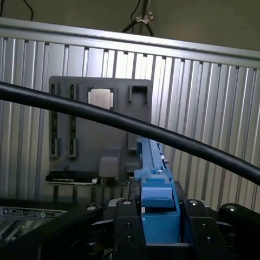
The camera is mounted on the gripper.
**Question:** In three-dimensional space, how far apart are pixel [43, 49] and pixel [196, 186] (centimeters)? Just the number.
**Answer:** 42.7

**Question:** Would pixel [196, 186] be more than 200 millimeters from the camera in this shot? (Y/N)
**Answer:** Y

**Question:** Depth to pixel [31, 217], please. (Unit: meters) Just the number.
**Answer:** 0.432

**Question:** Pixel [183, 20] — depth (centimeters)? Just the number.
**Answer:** 131.6

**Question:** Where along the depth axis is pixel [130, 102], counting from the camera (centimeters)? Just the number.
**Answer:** 42.8

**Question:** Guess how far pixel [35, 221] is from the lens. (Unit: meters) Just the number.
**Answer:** 0.424

